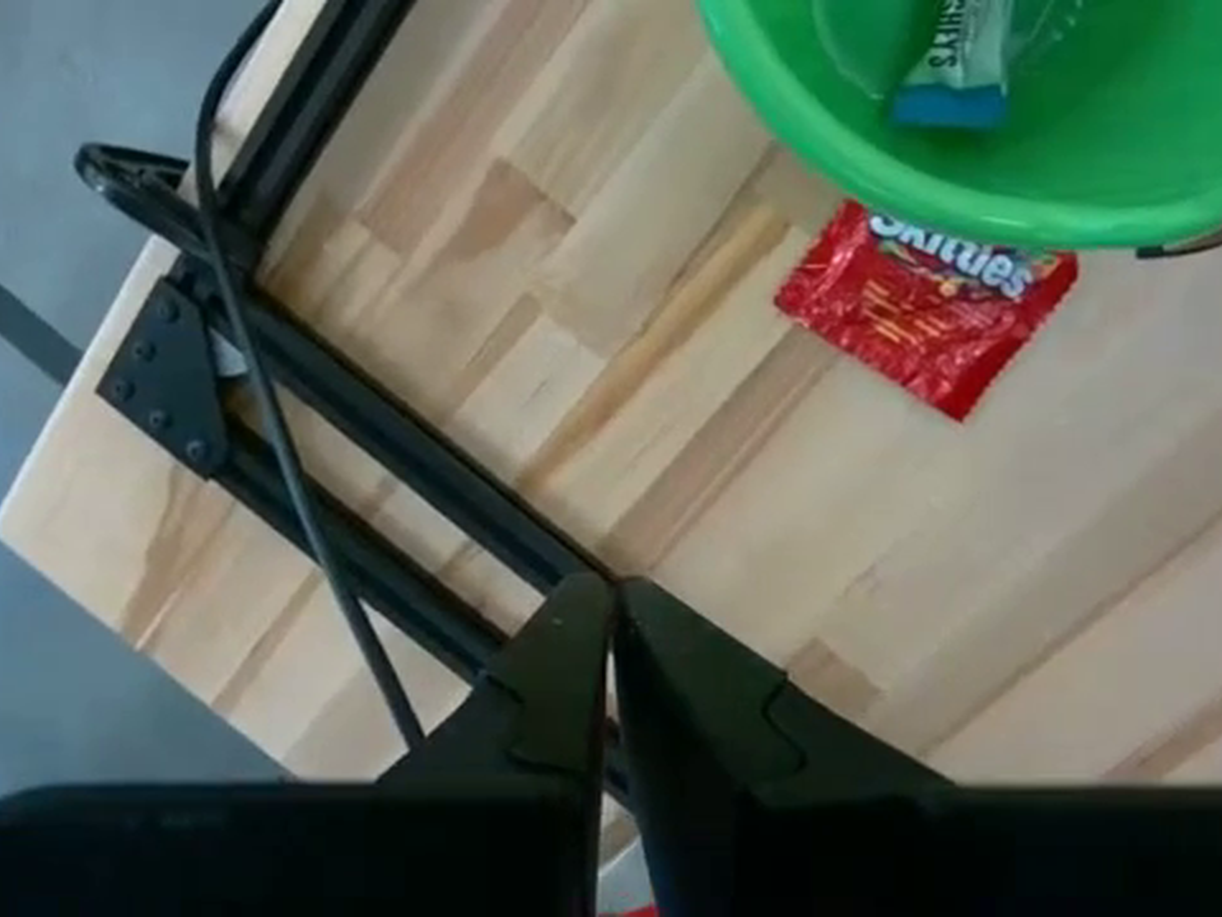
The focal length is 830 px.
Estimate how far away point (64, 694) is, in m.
1.482
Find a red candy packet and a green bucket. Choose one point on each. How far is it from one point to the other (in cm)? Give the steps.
Red candy packet: pixel (925, 301), depth ≈ 29.2 cm
Green bucket: pixel (1169, 131), depth ≈ 19.8 cm
Offset in the image plane ≈ 2.7 cm
Depth offset = 29.2 - 19.8 = 9.4 cm
Straight-line distance = √(offset in the image plane² + depth offset²) = √(2.7² + 9.4²) = 9.8 cm
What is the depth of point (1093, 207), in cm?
16.2
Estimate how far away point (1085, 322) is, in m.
0.291
